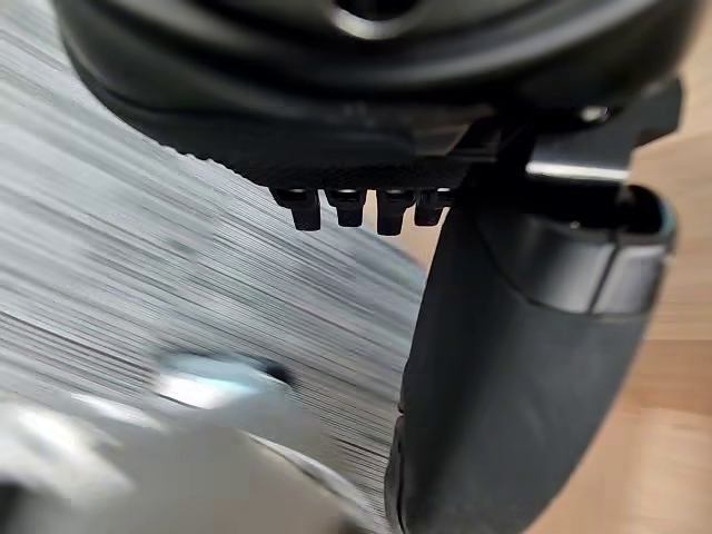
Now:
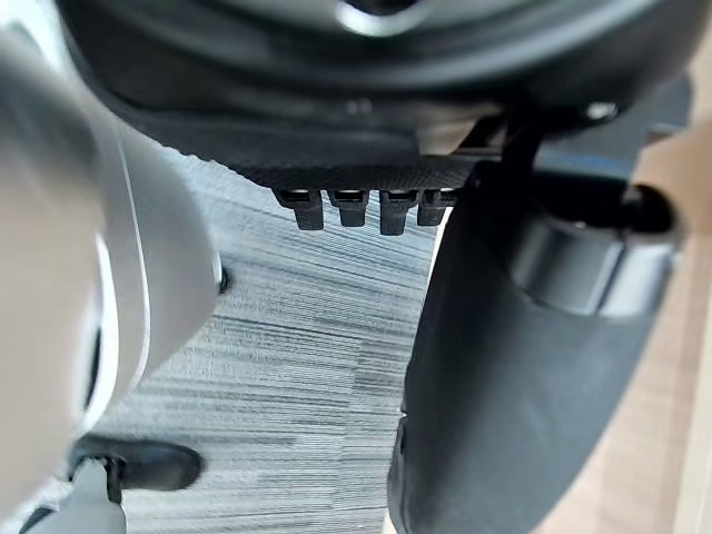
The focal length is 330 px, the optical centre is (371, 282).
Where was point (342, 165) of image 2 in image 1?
on the gripper
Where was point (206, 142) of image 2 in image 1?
on the gripper
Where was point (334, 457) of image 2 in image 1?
out of view
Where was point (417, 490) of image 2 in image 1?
on the gripper
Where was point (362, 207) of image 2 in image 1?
on the gripper
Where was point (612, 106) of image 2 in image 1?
on the gripper
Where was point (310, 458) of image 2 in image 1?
out of view
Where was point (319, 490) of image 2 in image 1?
out of view
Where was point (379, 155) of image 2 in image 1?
on the gripper
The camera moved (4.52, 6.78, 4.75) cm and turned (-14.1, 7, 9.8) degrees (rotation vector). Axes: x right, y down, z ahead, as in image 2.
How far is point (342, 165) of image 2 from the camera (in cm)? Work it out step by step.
Match in image 1: it moves with the camera, so can't triangulate
Estimated depth ≈ 6.6 cm
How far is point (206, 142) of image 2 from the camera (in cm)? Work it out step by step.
Match in image 1: it moves with the camera, so can't triangulate
Estimated depth ≈ 5.8 cm
